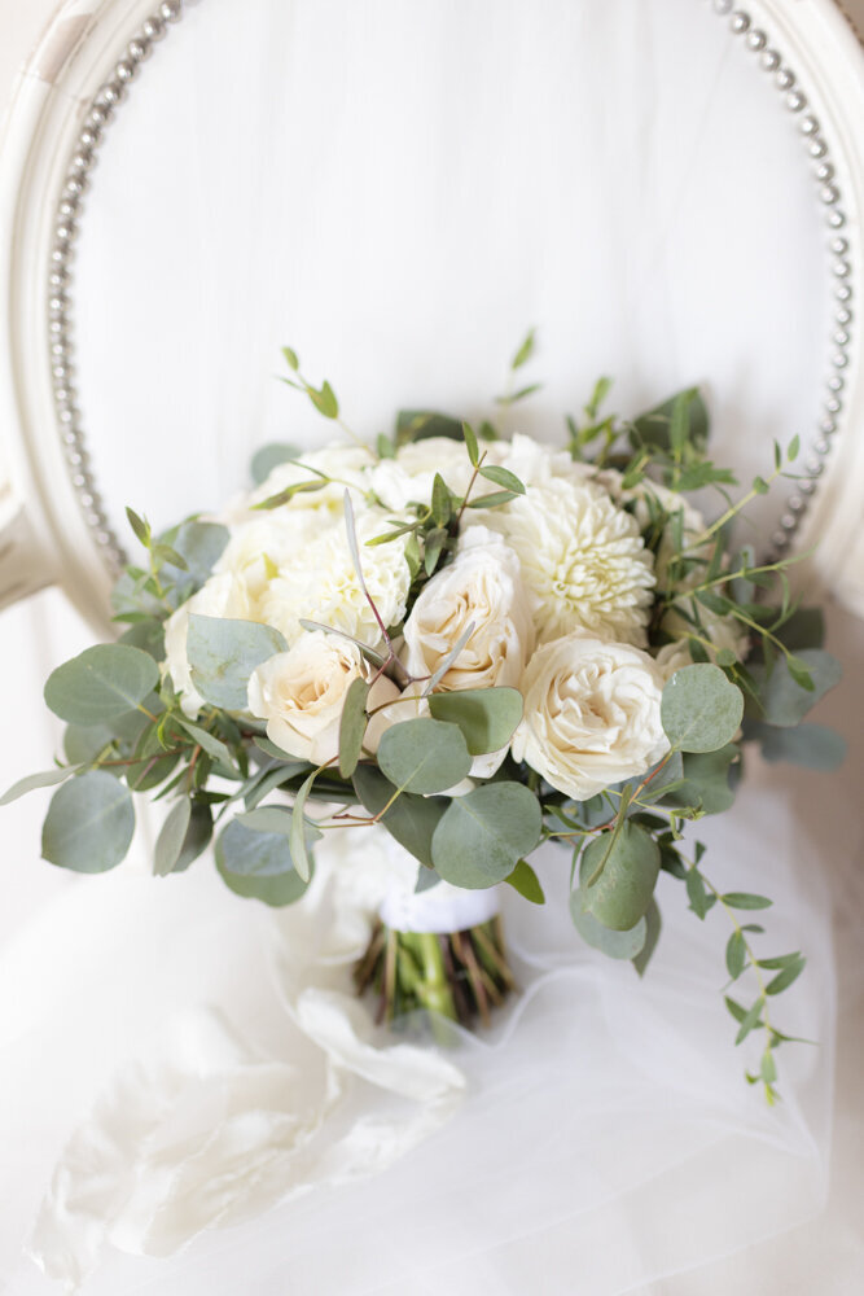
Operator: Longest dimension, the round eucalyptus leaf at pixel column 101, row 683 vs the white flower cluster at pixel column 492, row 583: which is greater? Reply in plain English.
Robot: Looks like the white flower cluster.
Operator: The white ribbon wrap at pixel column 430, row 901 — depth in millimetres? Roughly is fine. Reply in plain English.
Robot: Roughly 597 mm from the viewpoint.
Operator: How far apart are the round eucalyptus leaf at pixel column 101, row 683 and the white flower cluster at pixel column 492, row 583 in real space, point to point in millimetres? Roughly is fine. Reply in plain English.
Robot: Best guess: 156 mm.
